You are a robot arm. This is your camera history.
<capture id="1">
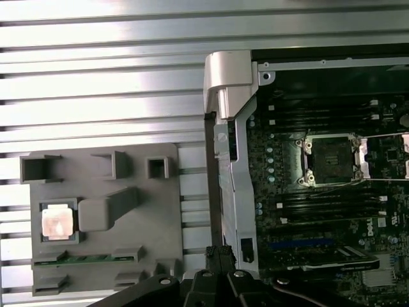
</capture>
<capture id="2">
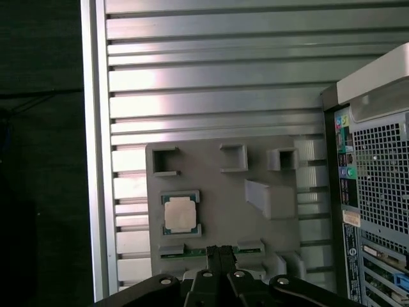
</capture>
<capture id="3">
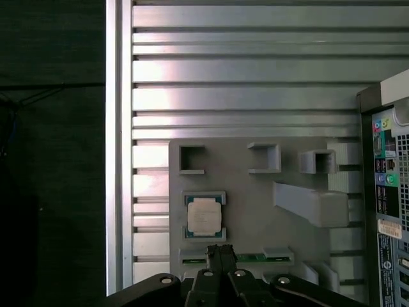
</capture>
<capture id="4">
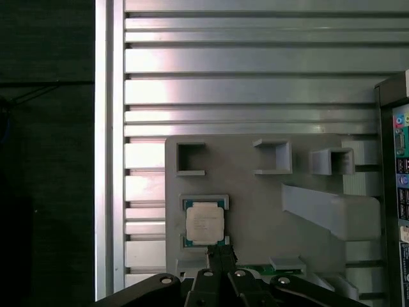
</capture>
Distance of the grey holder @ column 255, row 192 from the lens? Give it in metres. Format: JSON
{"estimate_m": 0.307}
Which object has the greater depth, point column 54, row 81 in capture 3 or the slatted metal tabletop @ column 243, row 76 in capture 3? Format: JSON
{"estimate": "point column 54, row 81 in capture 3"}
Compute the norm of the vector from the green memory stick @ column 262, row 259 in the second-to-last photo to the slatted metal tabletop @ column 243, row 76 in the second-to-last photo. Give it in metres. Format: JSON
{"estimate_m": 0.246}
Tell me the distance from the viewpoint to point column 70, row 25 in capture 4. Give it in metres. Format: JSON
{"estimate_m": 1.190}
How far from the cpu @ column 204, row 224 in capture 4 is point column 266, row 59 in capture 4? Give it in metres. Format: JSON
{"estimate_m": 0.218}
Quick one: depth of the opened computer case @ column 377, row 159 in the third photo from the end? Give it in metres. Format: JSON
{"estimate_m": 0.283}
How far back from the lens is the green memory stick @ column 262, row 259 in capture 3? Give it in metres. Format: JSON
{"estimate_m": 0.323}
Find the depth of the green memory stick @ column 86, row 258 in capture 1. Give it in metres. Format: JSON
{"estimate_m": 0.357}
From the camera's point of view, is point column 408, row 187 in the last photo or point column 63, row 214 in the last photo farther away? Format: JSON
{"estimate": "point column 63, row 214 in the last photo"}
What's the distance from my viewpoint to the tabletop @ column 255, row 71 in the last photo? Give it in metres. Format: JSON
{"estimate_m": 0.320}
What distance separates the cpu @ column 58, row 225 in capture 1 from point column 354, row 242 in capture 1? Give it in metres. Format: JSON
{"estimate_m": 0.423}
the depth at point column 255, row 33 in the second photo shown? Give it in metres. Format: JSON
{"estimate_m": 0.384}
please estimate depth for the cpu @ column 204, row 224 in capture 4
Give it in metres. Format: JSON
{"estimate_m": 0.289}
